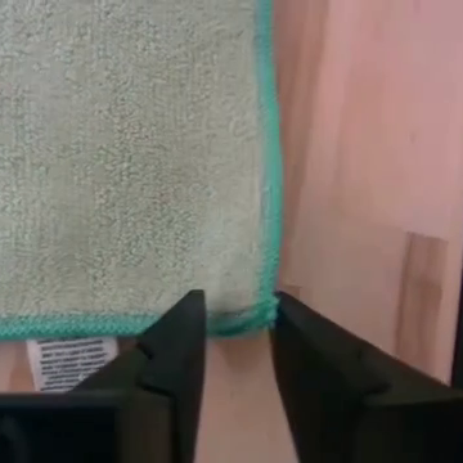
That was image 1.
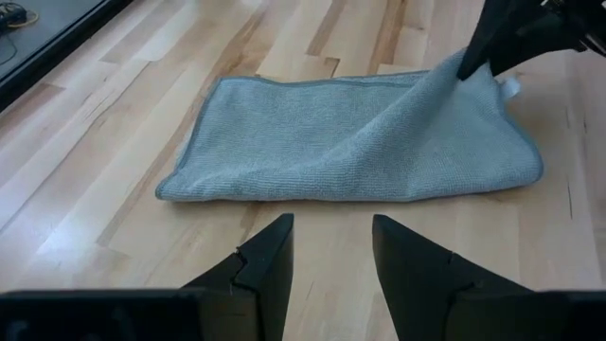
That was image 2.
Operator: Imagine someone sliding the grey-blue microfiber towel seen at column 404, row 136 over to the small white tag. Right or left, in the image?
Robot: right
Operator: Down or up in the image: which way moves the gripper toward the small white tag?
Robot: up
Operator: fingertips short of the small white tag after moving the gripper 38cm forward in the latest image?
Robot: no
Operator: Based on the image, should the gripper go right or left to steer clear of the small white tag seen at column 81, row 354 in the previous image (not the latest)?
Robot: right
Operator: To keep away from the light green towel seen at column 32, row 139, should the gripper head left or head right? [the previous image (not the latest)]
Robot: right
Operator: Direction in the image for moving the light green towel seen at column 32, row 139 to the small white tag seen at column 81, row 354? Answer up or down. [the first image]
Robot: down
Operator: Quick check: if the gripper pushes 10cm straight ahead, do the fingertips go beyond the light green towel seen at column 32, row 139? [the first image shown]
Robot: yes
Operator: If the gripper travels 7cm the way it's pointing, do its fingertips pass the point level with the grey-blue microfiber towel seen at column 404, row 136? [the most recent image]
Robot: no
